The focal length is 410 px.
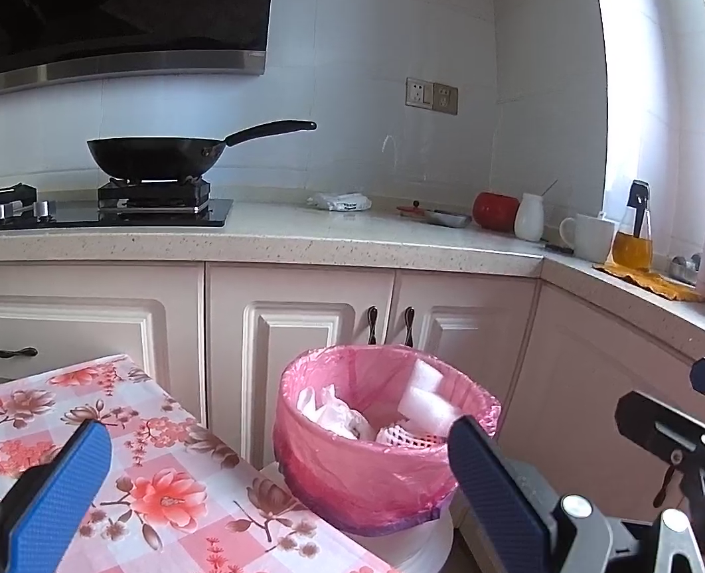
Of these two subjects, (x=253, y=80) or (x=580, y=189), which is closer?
(x=580, y=189)

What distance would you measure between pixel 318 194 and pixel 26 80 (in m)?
0.905

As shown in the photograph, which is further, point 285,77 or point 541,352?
point 285,77

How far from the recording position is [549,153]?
3.144 feet

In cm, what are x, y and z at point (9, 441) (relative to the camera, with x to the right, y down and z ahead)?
(-37.8, 17.4, 31.5)

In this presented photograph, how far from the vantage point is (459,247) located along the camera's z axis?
64.6 cm

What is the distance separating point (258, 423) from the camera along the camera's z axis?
67.1 centimetres

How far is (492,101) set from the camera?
1.189 meters

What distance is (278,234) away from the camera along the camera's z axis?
566 mm

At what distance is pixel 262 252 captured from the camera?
55.8 cm

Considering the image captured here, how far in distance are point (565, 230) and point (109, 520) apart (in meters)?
0.903

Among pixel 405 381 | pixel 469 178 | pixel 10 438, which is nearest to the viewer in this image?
pixel 10 438

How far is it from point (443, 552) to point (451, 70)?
4.052 feet

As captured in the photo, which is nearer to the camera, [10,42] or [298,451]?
[298,451]

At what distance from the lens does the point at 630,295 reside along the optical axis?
482mm

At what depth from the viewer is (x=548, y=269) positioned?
66.9cm

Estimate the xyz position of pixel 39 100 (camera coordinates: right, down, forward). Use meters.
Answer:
(-0.874, -0.569, 0.841)

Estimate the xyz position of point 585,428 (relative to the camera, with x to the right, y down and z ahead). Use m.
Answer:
(0.396, 0.222, 0.570)

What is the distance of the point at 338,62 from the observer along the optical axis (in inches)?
41.34

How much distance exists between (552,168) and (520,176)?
0.146 m

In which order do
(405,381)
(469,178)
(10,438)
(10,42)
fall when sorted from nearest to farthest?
(10,438), (405,381), (10,42), (469,178)

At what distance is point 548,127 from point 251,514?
3.578 ft

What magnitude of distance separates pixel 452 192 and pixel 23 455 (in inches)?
48.82
